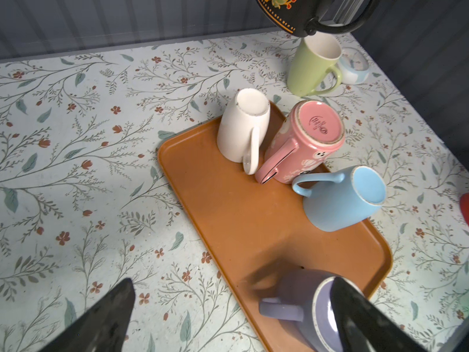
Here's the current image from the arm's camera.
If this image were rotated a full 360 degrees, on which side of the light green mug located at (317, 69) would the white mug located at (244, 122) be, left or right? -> Left.
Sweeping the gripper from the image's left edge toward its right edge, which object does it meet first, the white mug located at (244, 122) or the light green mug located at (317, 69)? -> The white mug.
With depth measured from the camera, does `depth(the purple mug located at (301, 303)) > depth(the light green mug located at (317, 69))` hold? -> No.
